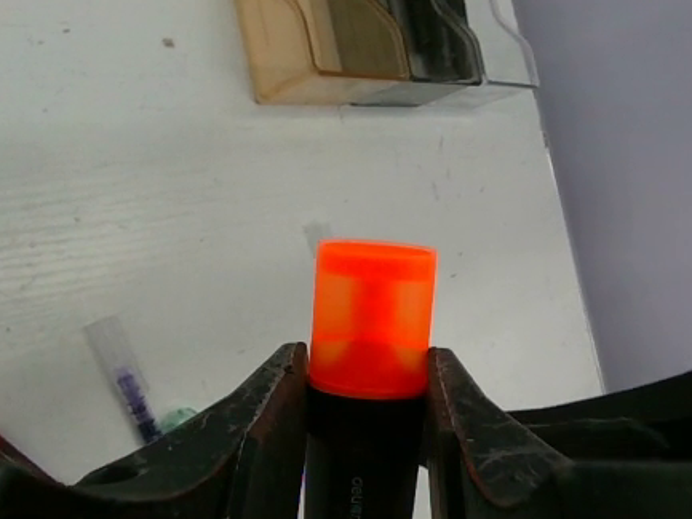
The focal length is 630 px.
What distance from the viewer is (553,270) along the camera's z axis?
0.604 meters

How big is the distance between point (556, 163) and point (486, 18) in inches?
7.23

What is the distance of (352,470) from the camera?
13.8 centimetres

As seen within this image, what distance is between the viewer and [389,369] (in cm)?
13.3

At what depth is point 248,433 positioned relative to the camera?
93 mm

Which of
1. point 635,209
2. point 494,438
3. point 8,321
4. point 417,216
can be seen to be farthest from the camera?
point 635,209

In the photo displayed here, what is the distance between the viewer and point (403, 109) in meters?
0.493

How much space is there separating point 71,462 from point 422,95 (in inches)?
12.87

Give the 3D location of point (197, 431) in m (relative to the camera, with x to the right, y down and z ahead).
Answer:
(-0.021, 0.025, 0.091)

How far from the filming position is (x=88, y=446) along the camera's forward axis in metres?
0.307

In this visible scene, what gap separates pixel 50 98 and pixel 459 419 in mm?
299

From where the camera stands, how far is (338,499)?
141mm

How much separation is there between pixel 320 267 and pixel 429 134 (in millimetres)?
393

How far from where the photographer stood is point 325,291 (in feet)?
0.445

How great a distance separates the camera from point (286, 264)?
0.400 metres

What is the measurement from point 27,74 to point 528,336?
43.1 centimetres

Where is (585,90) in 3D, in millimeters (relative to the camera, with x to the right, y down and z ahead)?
(251, -177, 647)

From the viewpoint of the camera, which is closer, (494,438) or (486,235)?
(494,438)

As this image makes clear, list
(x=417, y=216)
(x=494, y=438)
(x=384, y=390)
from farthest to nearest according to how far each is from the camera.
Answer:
1. (x=417, y=216)
2. (x=384, y=390)
3. (x=494, y=438)

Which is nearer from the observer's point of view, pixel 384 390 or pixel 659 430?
pixel 384 390

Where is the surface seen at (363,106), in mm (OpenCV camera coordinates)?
(14, -112, 465)

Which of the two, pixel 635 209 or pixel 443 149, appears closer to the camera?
pixel 443 149

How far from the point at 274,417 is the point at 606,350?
0.660 meters
